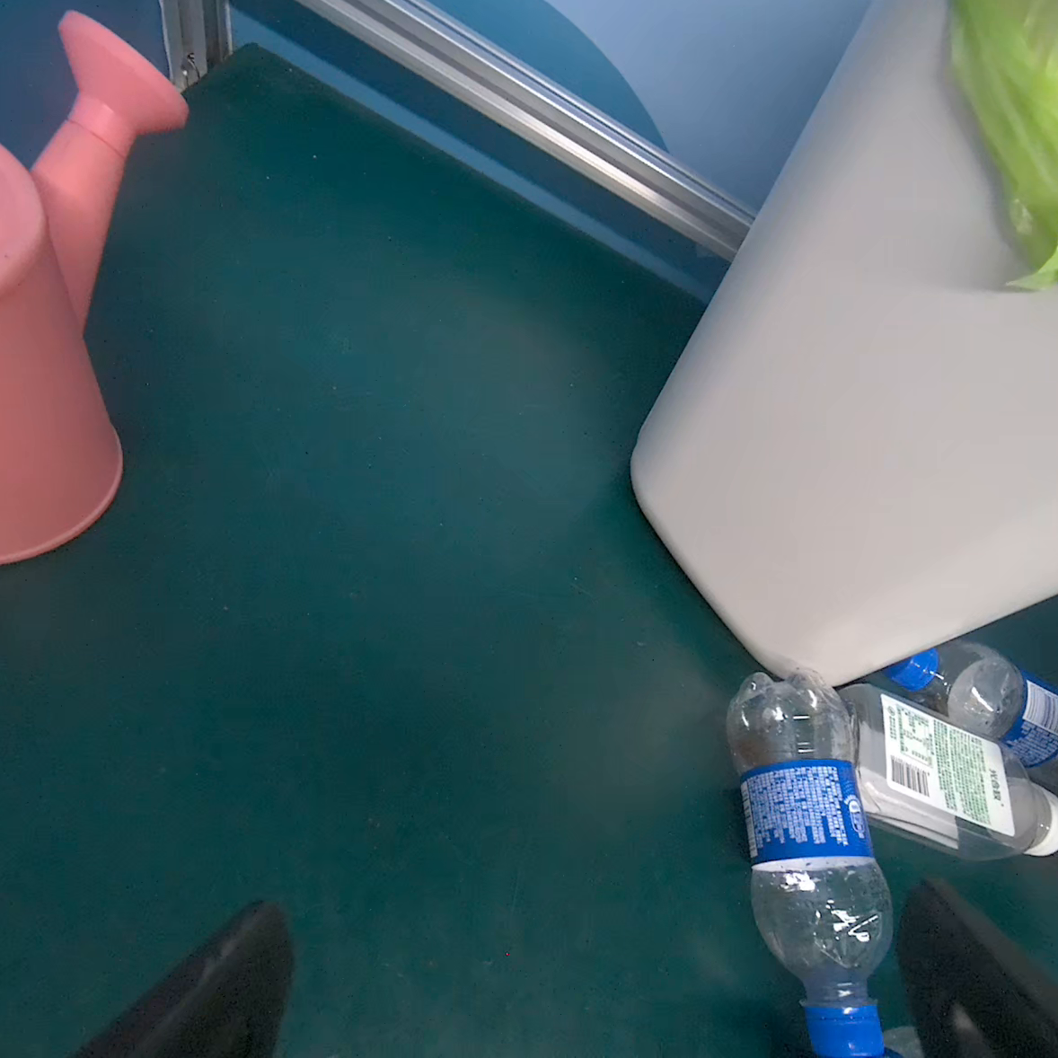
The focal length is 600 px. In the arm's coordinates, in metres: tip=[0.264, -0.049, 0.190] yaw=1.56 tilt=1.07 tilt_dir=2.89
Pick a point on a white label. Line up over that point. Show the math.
White label: pixel (947, 763)
Spot straight below the gripper: (390, 962)
Gap right in the image ≈ 0.288 m
Gap up in the image ≈ 0.089 m
Image right, in the arm's axes = (cos(yaw), sin(yaw)) = (cos(1.56), sin(1.56)) = (0.011, 1.000)
Image up, in the arm's axes = (-sin(yaw), cos(yaw)) = (-1.000, 0.011)
Move = gap right × image right + gap up × image up = 0.288 × (0.011, 1.000) + 0.089 × (-1.000, 0.011) = (-0.086, 0.289) m
Target = tip + move = (0.264, -0.049) + (-0.086, 0.289) = (0.178, 0.240) m
Distance to move = √((-0.086)² + 0.289²) = 0.302 m
Lined up before the move (within 0.02 m)? 0.302 ≥ 0.02, so no
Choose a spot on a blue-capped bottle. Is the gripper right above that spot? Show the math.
Blue-capped bottle: pixel (821, 891)
Spot straight below the gripper: (390, 962)
Gap right in the image ≈ 0.177 m
Gap up in the image ≈ 0.024 m
Image right, in the arm's axes = (cos(yaw), sin(yaw)) = (cos(1.56), sin(1.56)) = (0.011, 1.000)
Image up, in the arm's axes = (-sin(yaw), cos(yaw)) = (-1.000, 0.011)
Move = gap right × image right + gap up × image up = 0.177 × (0.011, 1.000) + 0.024 × (-1.000, 0.011) = (-0.022, 0.177) m
Target = tip + move = (0.264, -0.049) + (-0.022, 0.177) = (0.242, 0.128) m
Distance to move = √((-0.022)² + 0.177²) = 0.178 m
Lined up (within 0.02 m)? 0.178 ≥ 0.02, so no
